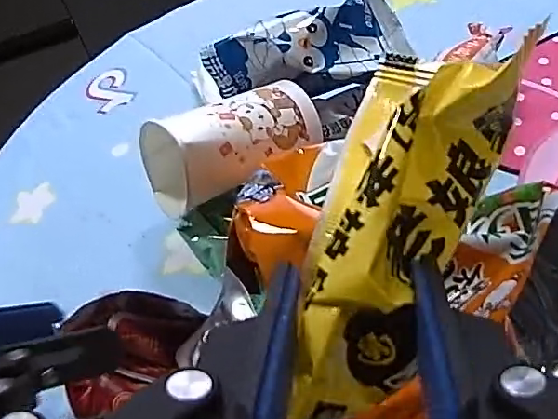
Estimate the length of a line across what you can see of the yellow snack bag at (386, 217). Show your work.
Real size ≈ 3.0 cm
Edge pixels: (328, 194), (455, 246)
Size in the image = √((455 - 328)² + (246 - 194)²) = 137 px
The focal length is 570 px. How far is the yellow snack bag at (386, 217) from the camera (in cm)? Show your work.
Depth = focal length · real size / size in the image = 570 · 3.0 / 137 = 12.5 cm
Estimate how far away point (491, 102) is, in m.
0.13
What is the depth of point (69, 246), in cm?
31.6
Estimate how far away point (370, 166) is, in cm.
11.9
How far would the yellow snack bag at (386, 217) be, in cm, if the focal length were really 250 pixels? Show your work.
Depth = focal length · real size / size in the image = 250 · 3.0 / 137 = 5.5 cm
